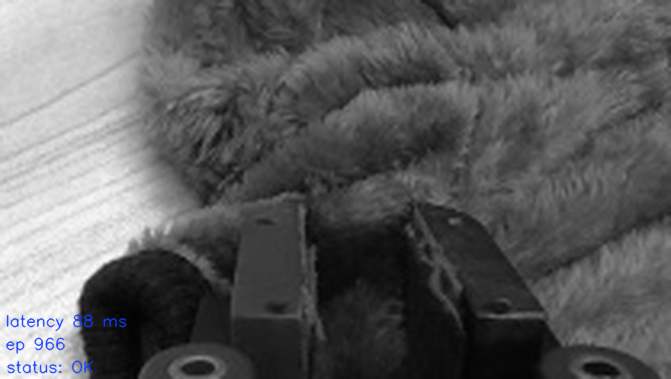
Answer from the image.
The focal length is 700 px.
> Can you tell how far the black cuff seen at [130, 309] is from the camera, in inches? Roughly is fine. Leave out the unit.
3
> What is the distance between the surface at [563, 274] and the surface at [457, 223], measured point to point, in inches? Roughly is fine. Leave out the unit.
1
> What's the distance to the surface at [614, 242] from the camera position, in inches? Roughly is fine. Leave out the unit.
5
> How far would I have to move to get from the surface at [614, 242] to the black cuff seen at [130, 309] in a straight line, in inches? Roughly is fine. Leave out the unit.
3
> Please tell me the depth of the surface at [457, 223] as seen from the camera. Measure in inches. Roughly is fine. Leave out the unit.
4
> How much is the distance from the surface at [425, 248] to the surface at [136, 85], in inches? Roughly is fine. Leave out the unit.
2
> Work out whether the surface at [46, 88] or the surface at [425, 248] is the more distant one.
surface at [46, 88]
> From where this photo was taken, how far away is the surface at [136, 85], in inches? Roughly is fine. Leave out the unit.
5
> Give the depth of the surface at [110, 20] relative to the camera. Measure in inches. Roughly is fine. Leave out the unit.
5
